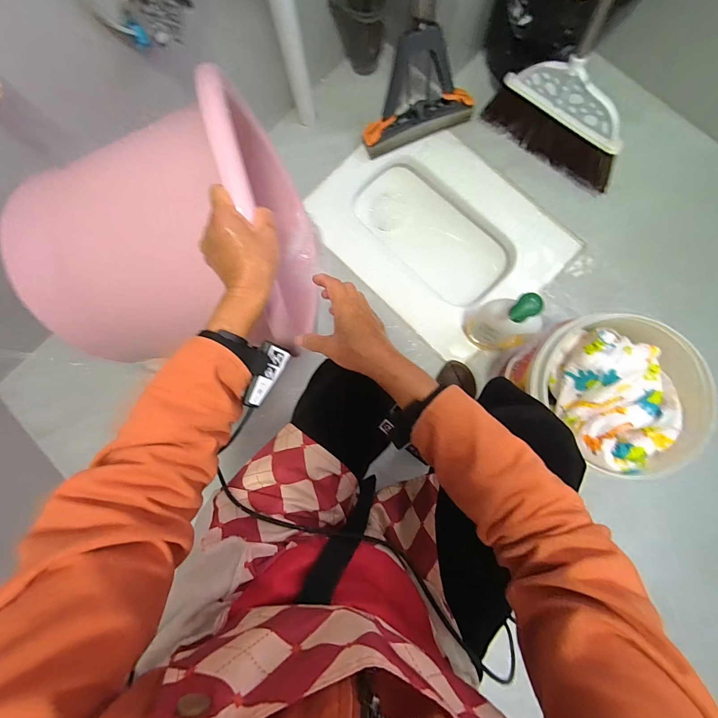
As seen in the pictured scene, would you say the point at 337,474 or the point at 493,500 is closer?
the point at 493,500

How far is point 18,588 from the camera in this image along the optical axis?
0.183m

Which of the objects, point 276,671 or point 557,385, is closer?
point 276,671

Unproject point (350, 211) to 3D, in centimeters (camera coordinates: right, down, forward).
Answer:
(-2.5, -39.7, 90.2)

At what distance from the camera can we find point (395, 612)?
1.162ft

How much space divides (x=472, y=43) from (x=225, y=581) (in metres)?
1.205

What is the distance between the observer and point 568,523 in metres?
0.254

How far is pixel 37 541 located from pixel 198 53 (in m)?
0.885

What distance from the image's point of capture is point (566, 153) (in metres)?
0.831

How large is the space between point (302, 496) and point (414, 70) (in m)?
0.918

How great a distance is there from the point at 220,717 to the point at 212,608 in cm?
23.7

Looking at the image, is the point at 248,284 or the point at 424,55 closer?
the point at 248,284

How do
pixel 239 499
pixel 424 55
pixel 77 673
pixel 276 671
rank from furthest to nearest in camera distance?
pixel 424 55 → pixel 239 499 → pixel 276 671 → pixel 77 673

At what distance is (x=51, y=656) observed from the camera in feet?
0.505

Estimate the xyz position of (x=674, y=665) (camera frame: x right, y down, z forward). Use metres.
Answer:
(0.173, 0.167, 0.187)

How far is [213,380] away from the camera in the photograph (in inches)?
11.09

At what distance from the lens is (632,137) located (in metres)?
0.889

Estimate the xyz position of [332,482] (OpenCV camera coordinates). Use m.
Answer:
(-0.033, 0.150, 0.406)

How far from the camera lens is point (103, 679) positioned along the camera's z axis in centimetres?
16.3

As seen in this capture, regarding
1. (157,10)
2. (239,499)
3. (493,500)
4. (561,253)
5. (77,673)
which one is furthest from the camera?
(561,253)

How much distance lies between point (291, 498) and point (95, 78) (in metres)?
0.798

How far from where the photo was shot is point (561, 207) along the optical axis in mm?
844

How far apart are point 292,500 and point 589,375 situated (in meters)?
0.516
